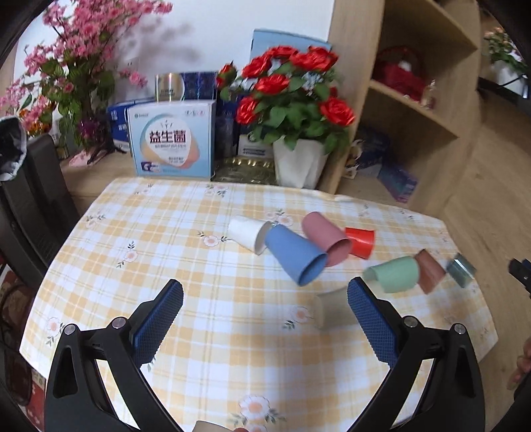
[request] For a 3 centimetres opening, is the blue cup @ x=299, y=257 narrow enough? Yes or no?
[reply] No
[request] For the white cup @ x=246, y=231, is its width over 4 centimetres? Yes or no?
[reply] Yes
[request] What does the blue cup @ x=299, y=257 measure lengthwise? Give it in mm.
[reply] Approx. 124 millimetres
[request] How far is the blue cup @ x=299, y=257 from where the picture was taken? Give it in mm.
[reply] Approx. 317 millimetres
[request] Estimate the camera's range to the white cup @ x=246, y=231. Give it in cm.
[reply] Approx. 36.2 centimetres
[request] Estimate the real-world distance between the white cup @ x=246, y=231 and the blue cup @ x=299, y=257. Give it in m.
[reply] Approx. 0.106 metres
